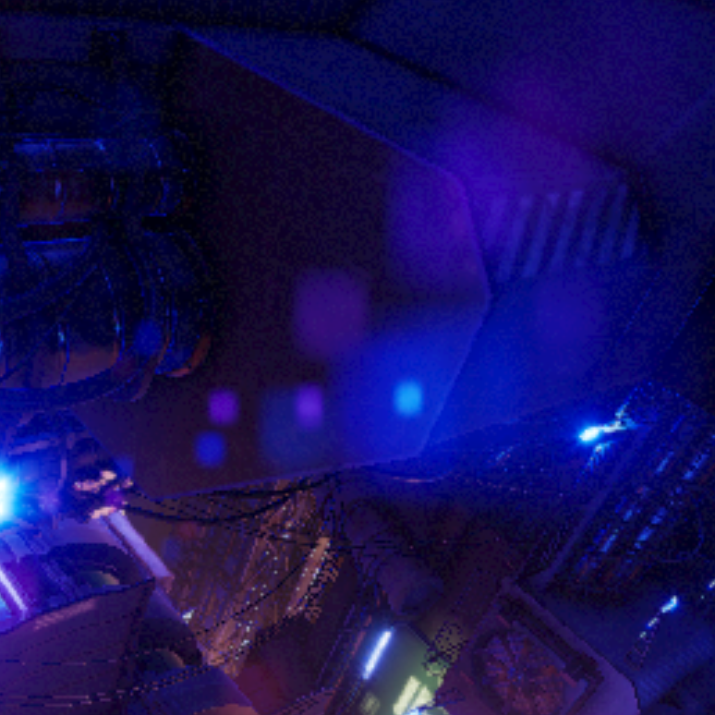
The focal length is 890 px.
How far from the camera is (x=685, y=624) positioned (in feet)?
117

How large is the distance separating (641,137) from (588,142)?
0.50 m

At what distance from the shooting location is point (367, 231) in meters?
8.87

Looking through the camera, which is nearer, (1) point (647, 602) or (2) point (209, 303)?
(2) point (209, 303)

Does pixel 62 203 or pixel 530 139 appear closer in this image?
pixel 62 203

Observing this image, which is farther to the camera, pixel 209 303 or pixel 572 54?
pixel 572 54

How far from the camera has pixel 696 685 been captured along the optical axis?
3406 centimetres

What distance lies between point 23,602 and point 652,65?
16.5 meters

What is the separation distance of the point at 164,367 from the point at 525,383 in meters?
4.07

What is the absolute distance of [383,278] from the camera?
28.9ft

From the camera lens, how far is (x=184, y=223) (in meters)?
10.7

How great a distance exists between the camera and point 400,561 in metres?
41.5

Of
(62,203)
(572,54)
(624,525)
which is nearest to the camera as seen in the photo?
(62,203)

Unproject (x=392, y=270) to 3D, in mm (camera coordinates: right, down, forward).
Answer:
(229, -765, 8737)

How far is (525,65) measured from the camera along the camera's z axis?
1140 cm

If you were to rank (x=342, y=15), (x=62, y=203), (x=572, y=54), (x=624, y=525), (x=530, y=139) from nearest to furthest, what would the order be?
(x=62, y=203) < (x=530, y=139) < (x=572, y=54) < (x=342, y=15) < (x=624, y=525)

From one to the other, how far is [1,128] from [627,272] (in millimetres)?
6383

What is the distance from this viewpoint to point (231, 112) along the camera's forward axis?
9.89m

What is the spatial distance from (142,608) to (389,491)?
28682mm

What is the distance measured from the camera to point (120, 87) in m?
9.49

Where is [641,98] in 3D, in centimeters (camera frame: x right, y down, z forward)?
(282, -265, 1073)

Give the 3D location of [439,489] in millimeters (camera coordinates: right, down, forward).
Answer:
(3698, 6890, 46305)

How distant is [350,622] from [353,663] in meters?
2.56
